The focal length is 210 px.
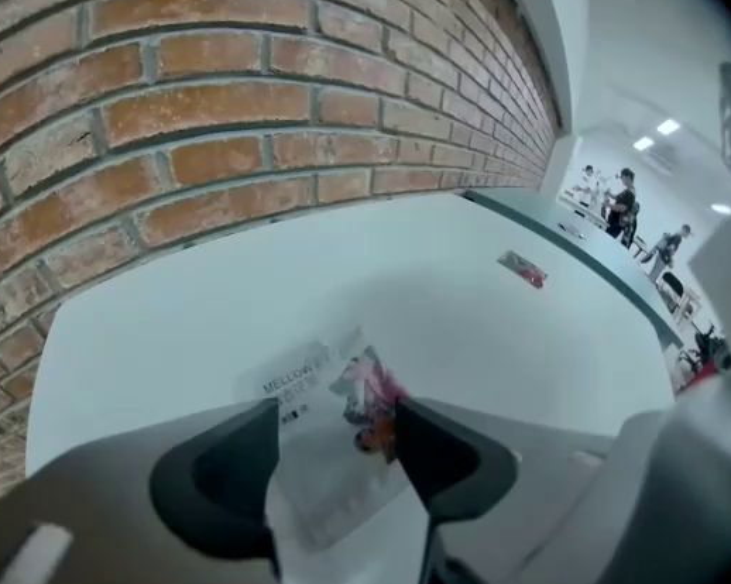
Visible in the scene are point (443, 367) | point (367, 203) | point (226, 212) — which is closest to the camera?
point (443, 367)

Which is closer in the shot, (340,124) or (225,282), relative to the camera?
(225,282)

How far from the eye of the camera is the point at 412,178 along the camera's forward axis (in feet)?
1.41

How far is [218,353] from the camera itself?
11.7 centimetres

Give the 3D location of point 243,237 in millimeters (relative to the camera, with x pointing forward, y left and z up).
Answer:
(236, 151, 70)

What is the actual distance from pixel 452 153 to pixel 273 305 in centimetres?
56.6

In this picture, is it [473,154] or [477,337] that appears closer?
[477,337]

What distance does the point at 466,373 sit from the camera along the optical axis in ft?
0.46

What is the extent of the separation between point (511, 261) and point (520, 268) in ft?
0.06

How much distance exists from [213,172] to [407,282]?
24.5 centimetres

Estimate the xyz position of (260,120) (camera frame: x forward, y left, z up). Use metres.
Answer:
(0.188, 0.114, 0.201)

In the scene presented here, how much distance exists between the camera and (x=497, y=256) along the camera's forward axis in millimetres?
294

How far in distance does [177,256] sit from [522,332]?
378 mm

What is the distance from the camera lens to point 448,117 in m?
0.39

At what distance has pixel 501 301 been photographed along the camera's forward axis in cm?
21.2

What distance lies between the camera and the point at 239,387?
0.10 metres

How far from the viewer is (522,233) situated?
404mm

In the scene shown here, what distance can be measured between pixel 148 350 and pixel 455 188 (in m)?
0.72

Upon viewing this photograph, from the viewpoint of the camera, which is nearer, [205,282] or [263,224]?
[205,282]

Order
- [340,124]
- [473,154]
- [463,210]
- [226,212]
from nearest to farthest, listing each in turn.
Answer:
[226,212] < [340,124] < [463,210] < [473,154]

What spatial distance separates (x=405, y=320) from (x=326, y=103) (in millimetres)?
292

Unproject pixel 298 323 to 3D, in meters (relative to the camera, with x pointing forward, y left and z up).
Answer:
(0.150, 0.049, -0.024)

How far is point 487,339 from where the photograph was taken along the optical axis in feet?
0.55
